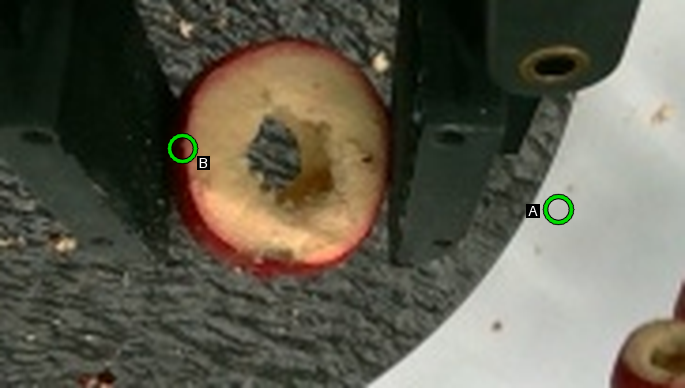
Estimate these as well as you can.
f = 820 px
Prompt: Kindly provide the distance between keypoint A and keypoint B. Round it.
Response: 20 centimetres

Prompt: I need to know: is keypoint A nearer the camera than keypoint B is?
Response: No

